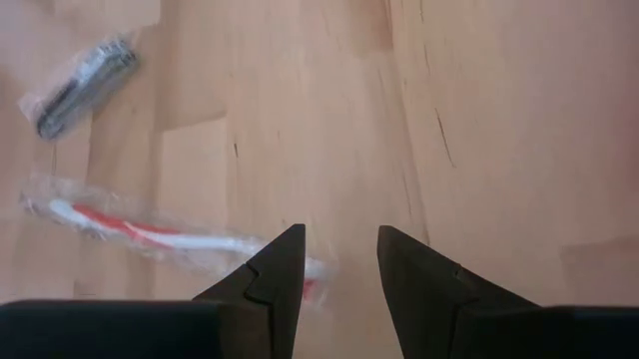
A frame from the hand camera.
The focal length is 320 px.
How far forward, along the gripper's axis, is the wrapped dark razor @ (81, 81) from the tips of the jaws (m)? About 0.107 m.
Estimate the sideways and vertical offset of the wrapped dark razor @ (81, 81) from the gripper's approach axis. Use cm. Left by 15.3 cm; up by 4.5 cm.
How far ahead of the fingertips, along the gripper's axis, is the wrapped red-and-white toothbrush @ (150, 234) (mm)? About 46 mm.
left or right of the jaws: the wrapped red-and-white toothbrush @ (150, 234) Left.
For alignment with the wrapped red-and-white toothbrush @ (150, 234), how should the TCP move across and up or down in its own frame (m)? Left by 0.094 m; down by 0.026 m.
